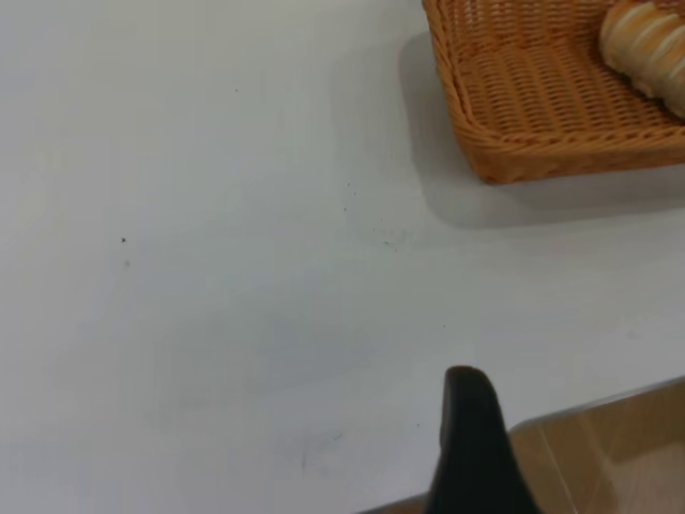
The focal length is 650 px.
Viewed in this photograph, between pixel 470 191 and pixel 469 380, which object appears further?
pixel 470 191

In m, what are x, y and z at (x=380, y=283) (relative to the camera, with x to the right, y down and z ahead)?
(0.022, 0.014, 0.471)

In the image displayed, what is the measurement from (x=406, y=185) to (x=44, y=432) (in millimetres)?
306

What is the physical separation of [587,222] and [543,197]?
37 millimetres

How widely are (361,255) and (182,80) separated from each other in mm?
226

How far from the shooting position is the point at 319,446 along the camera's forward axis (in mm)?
418

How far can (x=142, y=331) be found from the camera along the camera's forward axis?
0.456 meters

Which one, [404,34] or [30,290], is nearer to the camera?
[30,290]

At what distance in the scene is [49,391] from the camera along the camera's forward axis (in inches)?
17.22

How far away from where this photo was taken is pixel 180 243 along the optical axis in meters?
0.488

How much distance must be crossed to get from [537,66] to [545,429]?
11.75 inches

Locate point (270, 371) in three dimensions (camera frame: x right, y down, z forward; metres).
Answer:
(-0.053, 0.072, 0.441)

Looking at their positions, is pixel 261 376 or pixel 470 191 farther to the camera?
pixel 470 191

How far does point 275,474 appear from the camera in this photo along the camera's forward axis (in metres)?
0.410

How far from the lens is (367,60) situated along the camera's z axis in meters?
0.571

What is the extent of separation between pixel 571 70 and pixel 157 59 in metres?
0.350

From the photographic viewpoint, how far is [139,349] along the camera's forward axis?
45.0cm

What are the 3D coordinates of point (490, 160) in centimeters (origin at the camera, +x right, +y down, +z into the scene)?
(9.3, -6.9, 43.5)

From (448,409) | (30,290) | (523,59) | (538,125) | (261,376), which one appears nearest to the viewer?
(448,409)

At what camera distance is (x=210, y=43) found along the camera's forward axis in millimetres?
580

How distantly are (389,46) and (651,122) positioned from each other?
22.5 centimetres

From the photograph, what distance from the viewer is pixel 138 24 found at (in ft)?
1.935

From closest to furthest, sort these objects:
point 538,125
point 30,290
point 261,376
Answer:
point 261,376, point 30,290, point 538,125
